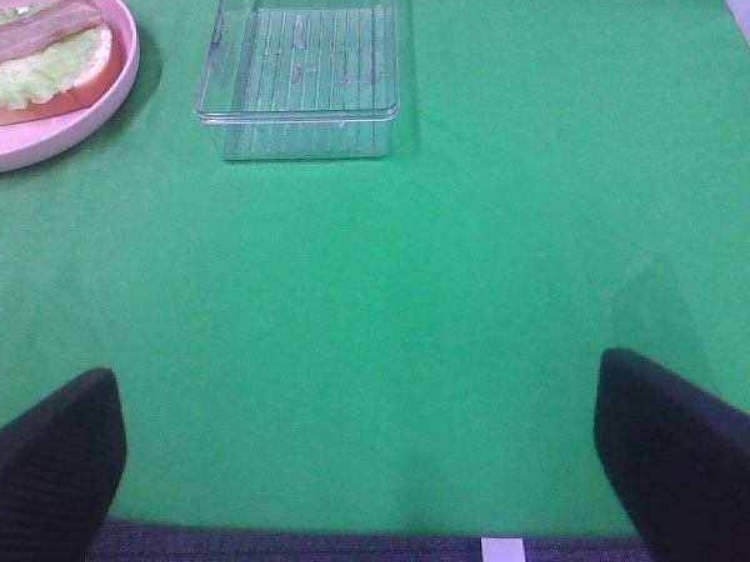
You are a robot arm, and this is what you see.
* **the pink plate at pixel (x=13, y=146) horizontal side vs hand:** left
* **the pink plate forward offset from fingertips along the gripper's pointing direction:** 0.350 metres
